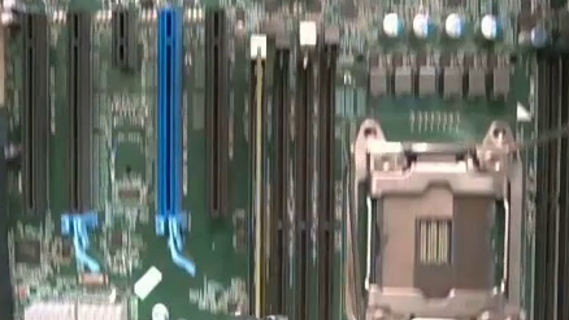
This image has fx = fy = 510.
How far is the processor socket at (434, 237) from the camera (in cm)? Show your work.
Physical size ≈ 6.9 cm
Endpoints: (361, 238), (519, 237)
Size in pixels = √((519 - 361)² + (238 - 237)²) = 158 px
Distance = focal length × physical size / size in pixels = 510 × 6.9 / 158 = 22.3 cm
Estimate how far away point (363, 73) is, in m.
0.23
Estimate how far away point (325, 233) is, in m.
0.23
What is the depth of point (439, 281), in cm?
22.2
